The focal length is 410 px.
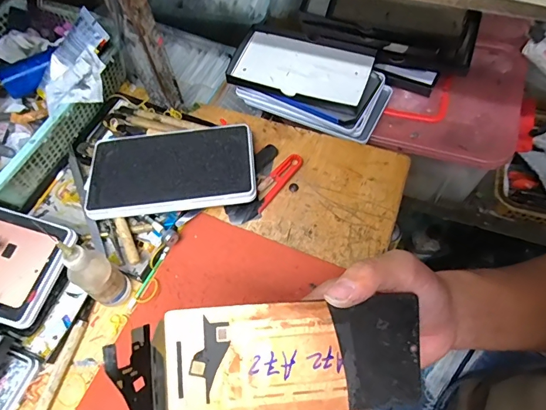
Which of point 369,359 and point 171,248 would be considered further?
point 171,248

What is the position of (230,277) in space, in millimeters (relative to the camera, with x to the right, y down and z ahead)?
(-43, 74, 415)

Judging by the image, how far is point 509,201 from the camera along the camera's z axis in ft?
1.83

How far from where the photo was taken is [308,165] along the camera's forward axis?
47.7 cm

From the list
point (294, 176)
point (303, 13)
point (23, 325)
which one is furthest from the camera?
point (303, 13)

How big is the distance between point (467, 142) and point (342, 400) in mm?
386

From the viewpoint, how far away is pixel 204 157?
0.46m

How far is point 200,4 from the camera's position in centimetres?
73.3

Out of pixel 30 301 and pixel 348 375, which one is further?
pixel 30 301

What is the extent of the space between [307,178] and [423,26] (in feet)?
0.76

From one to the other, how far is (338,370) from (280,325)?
0.154 feet

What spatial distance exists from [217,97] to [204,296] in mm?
352

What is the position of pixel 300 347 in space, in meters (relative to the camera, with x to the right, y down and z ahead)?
(0.017, 0.088, 0.251)

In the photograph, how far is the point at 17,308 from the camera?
1.219 feet

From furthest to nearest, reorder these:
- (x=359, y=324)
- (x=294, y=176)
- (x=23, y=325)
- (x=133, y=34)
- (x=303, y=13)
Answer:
(x=303, y=13) > (x=294, y=176) > (x=133, y=34) > (x=23, y=325) > (x=359, y=324)

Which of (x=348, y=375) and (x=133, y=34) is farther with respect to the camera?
(x=133, y=34)

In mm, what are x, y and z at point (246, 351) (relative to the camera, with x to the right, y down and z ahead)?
(-16, 89, 247)

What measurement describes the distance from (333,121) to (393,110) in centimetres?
9.8

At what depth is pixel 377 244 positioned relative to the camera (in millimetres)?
429

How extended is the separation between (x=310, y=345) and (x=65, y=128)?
1.252 ft

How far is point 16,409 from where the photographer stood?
0.37m

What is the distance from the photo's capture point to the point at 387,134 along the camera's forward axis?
1.759 feet

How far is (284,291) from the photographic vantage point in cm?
40.7
